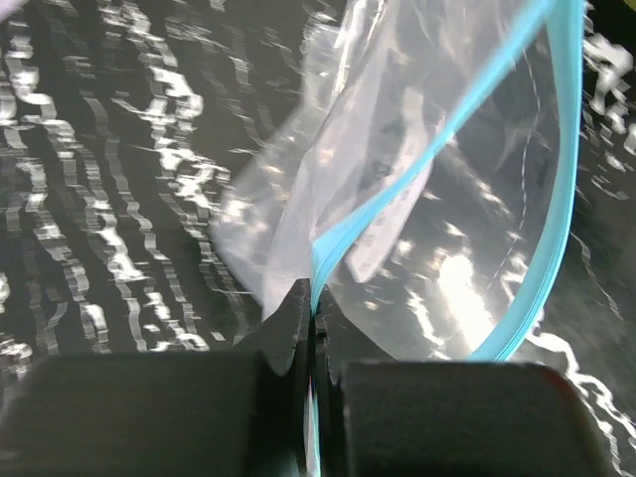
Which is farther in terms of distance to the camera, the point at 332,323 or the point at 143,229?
the point at 143,229

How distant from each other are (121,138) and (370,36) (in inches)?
10.05

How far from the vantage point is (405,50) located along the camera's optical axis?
1.066 ft

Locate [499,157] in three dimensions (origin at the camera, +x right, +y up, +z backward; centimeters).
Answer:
(14.5, 6.8, -31.0)

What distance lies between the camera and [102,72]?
0.39 m

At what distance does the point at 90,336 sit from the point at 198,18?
1.077 feet

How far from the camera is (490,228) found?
0.31 metres

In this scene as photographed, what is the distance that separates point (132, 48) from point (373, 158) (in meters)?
0.26

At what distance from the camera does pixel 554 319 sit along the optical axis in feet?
0.97

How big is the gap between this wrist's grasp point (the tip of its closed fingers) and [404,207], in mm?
195

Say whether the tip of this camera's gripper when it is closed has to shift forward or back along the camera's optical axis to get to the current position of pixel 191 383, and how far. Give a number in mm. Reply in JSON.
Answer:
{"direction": "back", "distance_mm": 116}

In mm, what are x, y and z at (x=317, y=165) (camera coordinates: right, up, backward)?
(-2, 67, -341)

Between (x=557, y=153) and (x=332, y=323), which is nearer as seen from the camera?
(x=332, y=323)

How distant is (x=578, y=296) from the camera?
0.955 feet

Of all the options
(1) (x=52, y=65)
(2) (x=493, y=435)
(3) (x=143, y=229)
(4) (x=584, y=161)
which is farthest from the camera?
(1) (x=52, y=65)

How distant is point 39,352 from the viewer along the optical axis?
39.9 cm

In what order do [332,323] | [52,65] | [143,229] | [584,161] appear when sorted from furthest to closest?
[52,65]
[143,229]
[584,161]
[332,323]

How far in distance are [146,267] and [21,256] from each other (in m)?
0.15

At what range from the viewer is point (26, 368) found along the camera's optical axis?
402 millimetres

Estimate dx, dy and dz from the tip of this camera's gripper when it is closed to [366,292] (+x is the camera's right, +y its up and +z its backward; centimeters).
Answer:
(4.1, -2.3, -17.7)

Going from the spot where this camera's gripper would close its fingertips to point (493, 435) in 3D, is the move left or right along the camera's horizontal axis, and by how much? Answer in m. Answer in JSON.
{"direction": "right", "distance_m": 0.016}

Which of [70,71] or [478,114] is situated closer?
[478,114]

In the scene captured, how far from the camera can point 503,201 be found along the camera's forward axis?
0.30 meters

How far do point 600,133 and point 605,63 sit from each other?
0.05m

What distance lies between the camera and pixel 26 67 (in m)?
0.41

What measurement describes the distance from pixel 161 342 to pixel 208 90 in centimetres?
24.2

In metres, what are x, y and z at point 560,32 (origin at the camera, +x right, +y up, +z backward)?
(0.188, 0.163, -0.298)
